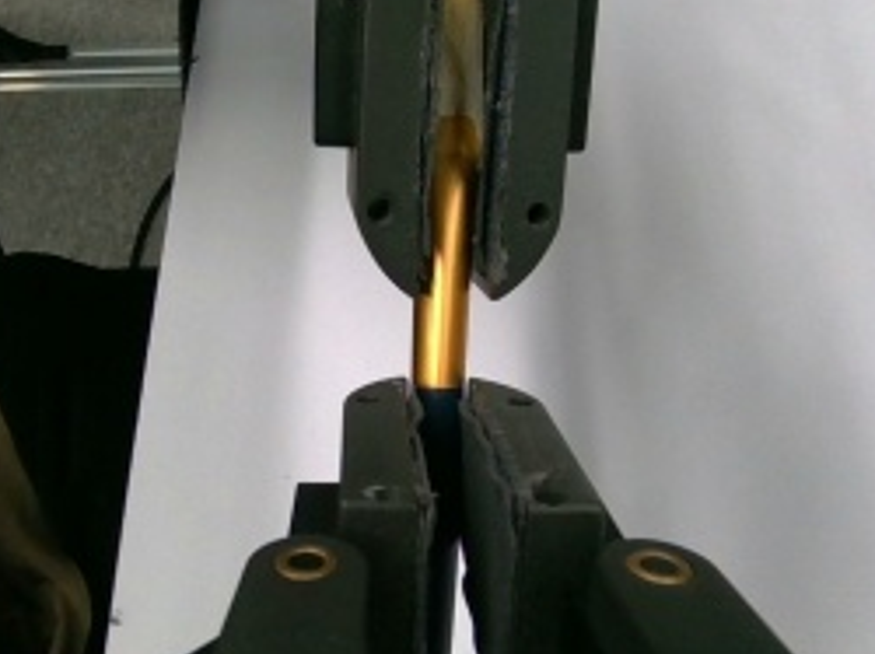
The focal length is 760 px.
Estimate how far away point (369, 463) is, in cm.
7.8
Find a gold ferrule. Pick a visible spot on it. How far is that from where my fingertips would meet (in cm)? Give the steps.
Where the fingertips would meet: at (419, 429), depth ≈ 11.2 cm
Gold ferrule: at (439, 309), depth ≈ 9.0 cm
Ahead = object depth - fingertip depth = 9.0 - 11.2 = -2.2 cm
Right of the fingertips ≈ 0.1 cm
Down from the fingertips ≈ -1.5 cm
Straight-line distance = √(ahead² + right² + down²) = √((-2.2)² + 0.1² + (-1.5)²) = 2.7 cm
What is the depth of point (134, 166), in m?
1.050
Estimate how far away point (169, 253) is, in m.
0.246
